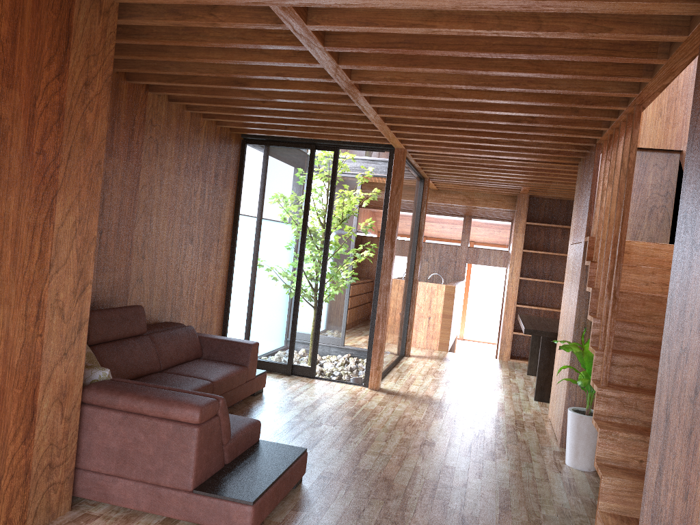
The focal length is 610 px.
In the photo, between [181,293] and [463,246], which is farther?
[463,246]

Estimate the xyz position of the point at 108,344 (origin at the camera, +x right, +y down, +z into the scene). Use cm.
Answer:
(-160, 50, 385)

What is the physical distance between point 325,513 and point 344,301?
16.5 ft

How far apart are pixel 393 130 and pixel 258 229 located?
1869 millimetres

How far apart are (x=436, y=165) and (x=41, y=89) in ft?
15.9

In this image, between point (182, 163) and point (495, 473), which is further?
point (182, 163)

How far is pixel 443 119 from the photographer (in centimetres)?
428

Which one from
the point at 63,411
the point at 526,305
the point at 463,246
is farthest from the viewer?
the point at 463,246

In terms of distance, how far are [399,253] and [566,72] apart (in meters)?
3.73

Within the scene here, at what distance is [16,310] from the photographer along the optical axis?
7.59 feet

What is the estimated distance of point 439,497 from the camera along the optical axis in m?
3.37

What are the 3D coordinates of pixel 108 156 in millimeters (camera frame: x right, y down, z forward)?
(-1684, -735, 4056)

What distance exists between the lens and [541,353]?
19.8 ft

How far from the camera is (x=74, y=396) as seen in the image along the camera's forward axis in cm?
270

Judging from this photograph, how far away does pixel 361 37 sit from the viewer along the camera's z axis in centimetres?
293

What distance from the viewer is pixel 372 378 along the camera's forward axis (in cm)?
576

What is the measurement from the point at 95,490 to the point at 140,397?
1.61ft

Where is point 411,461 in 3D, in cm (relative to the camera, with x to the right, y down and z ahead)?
(33, 126, 390)

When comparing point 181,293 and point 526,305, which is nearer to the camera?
point 181,293

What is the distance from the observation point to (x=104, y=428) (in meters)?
2.77

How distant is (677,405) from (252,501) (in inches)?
68.6

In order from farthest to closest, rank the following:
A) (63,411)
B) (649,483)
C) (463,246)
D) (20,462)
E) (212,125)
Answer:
(463,246) → (212,125) → (63,411) → (20,462) → (649,483)

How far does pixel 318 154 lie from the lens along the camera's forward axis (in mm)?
5941
